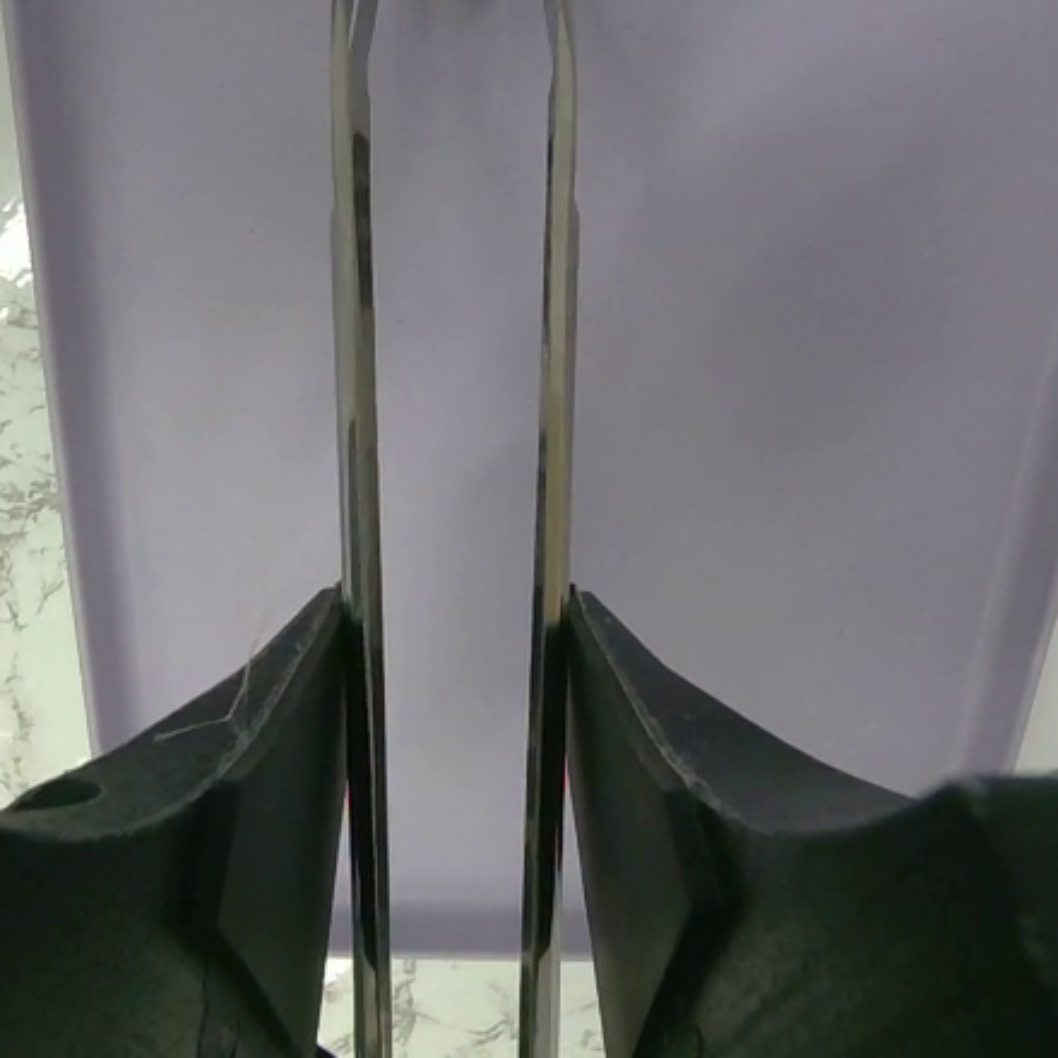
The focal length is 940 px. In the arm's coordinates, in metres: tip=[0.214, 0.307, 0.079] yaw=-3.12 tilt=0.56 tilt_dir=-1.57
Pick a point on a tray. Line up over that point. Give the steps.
Tray: pixel (881, 131)
Where the gripper would land: (452, 487)
Error right in the picture ≈ 0.087 m
Error up in the picture ≈ 0.075 m
Picture right, in the arm's axes = (cos(yaw), sin(yaw)) = (cos(-3.12), sin(-3.12)) = (-1.000, -0.022)
Picture up, in the arm's axes = (-sin(yaw), cos(yaw)) = (0.022, -1.000)
Move = error right * picture right + error up * picture up = 0.087 * (-1.000, -0.022) + 0.075 * (0.022, -1.000) = (-0.085, -0.077) m
Target = tip + move = (0.214, 0.307) + (-0.085, -0.077) = (0.129, 0.230) m
Distance to move = sqrt((-0.085)^2 + (-0.077)^2) = 0.115 m
Already lined up (within 0.02 m)? 0.115 >= 0.02, so no
